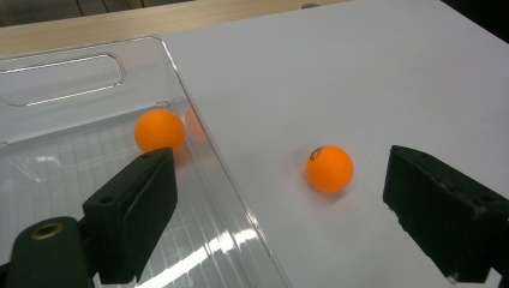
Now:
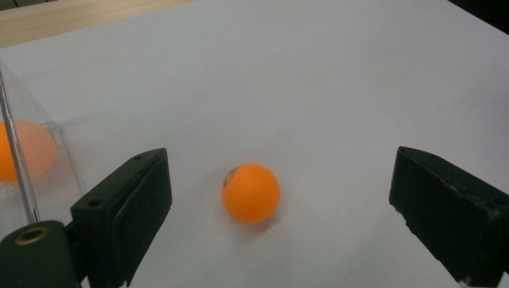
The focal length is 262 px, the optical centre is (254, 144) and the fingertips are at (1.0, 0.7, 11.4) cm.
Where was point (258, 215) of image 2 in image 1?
[336, 186]
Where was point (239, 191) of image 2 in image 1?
[323, 166]
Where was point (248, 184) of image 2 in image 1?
[330, 161]
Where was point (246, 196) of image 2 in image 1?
[330, 169]
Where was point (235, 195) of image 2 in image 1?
[321, 167]
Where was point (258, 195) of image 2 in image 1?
[339, 169]
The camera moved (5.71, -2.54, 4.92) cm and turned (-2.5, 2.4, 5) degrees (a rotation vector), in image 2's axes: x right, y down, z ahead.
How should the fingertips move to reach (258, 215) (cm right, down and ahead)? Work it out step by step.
In image 1: (336, 186)
Lens distortion: small
With the camera's turn undone = (336, 186) rotated by (2.5, -2.4, -5) degrees = (326, 167)
Disparity in x = 326 - 258 = 68 px
Pixels from centre = 326 - 254 = 72 px
Depth = (focal length × move right - pixels from centre × move ahead) / disparity = (262 × 5.71 - 72 × 4.92) / 68 = (1496.02 - 354.24) / 68 = 1141.78 / 68 = 16.8 cm
Right of the camera = (x - centre x) × depth / focal length = (258 - 254) × 16.8 / 262 = 0.3 cm
Down from the camera = (y - centre y) × depth / focal length = (215 - 144) × 16.8 / 262 = 4.6 cm
From the fingertips = (right, down, depth) - fingertips = (0.3, 4.6, 16.8) - (1.0, 0.7, 11.4) = (-0.7, 3.9, 5.4) cm
Between the fingers? no
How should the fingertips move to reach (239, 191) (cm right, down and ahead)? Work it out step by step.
In image 1: (323, 166)
Lens distortion: small
With the camera's turn undone = (323, 166) rotated by (2.5, -2.4, -5) degrees = (312, 149)
Disparity in x = 312 - 239 = 73 px
Pixels from centre = 312 - 254 = 58 px
Depth = (focal length × move right - pixels from centre × move ahead) / disparity = (262 × 5.71 - 58 × 4.92) / 73 = (1496.02 - 285.36) / 73 = 1210.66 / 73 = 16.6 cm
Right of the camera = (x - centre x) × depth / focal length = (239 - 254) × 16.6 / 262 = -1.0 cm
Down from the camera = (y - centre y) × depth / focal length = (191 - 144) × 16.6 / 262 = 3.0 cm
From the fingertips = (right, down, depth) - fingertips = (-1.0, 3.0, 16.6) - (1.0, 0.7, 11.4) = (-2.0, 2.3, 5.2) cm
Between the fingers? no
